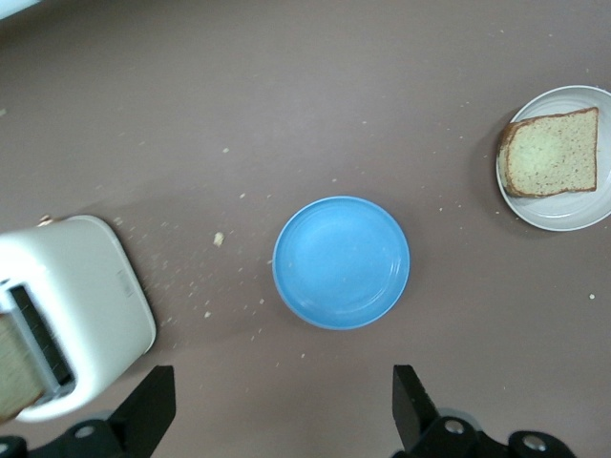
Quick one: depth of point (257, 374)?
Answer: roughly 59 cm
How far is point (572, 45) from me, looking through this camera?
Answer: roughly 51 cm
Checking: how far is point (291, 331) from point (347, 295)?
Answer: roughly 10 cm
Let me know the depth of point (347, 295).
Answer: roughly 56 cm
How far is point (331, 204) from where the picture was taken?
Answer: roughly 54 cm
